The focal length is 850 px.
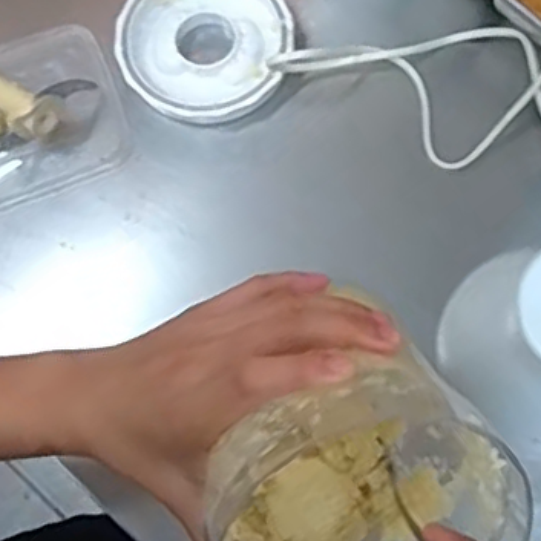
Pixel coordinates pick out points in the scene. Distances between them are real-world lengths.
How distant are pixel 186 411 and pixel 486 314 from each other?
224mm

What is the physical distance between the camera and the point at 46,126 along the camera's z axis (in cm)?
60.0

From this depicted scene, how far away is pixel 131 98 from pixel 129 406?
30.4cm

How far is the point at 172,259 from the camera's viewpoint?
62.0 centimetres

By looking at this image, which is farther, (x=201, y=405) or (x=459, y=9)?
(x=459, y=9)

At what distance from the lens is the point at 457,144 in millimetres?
591

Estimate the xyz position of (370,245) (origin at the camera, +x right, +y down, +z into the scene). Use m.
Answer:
(0.071, -0.017, 0.602)

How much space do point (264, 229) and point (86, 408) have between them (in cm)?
25.3

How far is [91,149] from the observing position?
0.623m

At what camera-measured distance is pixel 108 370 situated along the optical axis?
1.308ft

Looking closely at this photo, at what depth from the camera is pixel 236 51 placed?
0.615m

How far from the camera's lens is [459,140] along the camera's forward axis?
592 mm

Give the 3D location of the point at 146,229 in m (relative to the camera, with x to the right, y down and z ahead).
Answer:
(-0.087, -0.029, 0.621)

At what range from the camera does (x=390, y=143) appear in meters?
0.606

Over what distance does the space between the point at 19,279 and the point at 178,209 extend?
0.119 m

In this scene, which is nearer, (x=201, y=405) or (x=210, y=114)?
(x=201, y=405)

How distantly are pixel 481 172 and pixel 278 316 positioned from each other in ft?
0.908

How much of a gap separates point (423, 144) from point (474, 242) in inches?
3.11

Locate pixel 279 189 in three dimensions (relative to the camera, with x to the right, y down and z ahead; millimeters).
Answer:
(7, -58, 618)

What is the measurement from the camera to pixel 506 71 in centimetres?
58.9
